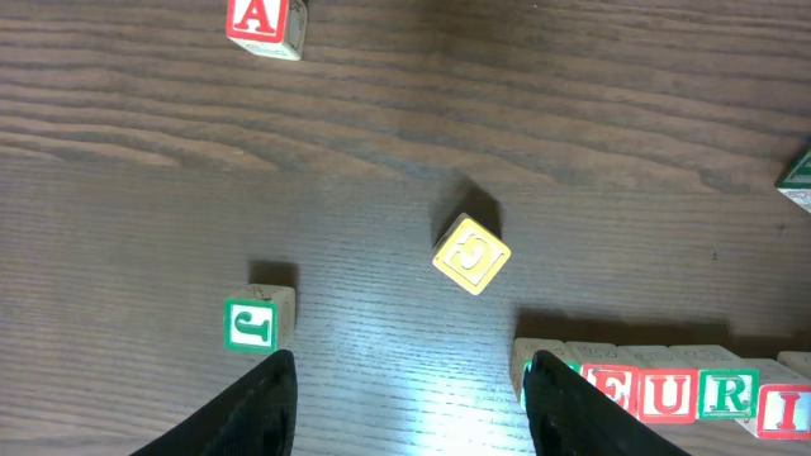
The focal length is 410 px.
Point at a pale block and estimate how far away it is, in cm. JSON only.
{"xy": [668, 375], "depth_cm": 21.1}
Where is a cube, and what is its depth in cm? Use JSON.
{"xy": [266, 25], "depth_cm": 20.2}
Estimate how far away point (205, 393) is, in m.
0.265
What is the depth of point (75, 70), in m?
0.243
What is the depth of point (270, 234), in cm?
24.8
